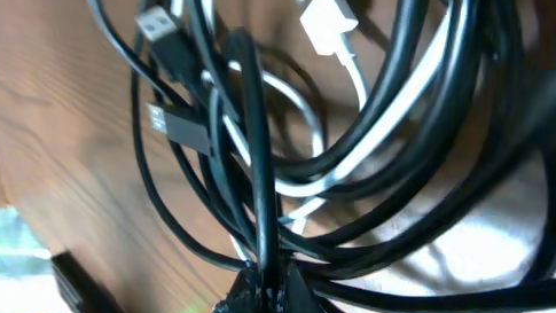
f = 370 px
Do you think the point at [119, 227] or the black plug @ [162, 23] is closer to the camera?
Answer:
The black plug @ [162, 23]
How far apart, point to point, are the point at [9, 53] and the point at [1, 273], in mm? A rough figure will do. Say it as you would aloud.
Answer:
Five hundred sixty-two millimetres
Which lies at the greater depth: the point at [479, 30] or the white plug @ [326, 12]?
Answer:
The white plug @ [326, 12]
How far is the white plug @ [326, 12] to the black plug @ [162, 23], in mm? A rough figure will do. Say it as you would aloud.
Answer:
Sixty-nine millimetres
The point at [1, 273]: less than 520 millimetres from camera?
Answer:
No
